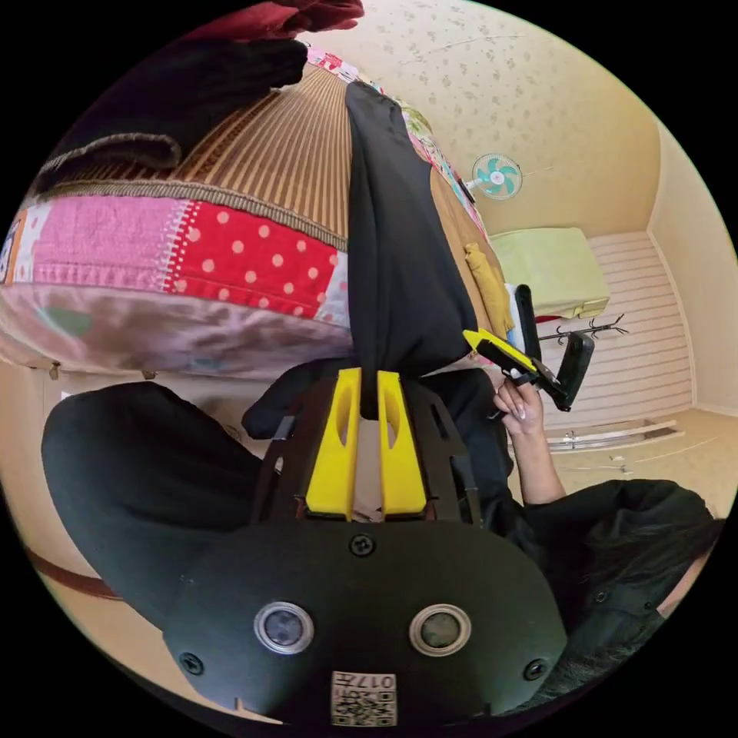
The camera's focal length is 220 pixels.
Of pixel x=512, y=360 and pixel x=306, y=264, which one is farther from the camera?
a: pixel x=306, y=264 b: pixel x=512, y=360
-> b
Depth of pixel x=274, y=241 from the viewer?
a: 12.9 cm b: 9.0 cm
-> a
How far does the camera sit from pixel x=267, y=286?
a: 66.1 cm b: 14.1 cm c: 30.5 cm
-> b
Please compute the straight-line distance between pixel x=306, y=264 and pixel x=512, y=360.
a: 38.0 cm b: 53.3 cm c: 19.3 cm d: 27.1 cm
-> d
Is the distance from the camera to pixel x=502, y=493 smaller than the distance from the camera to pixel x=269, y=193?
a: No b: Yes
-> a
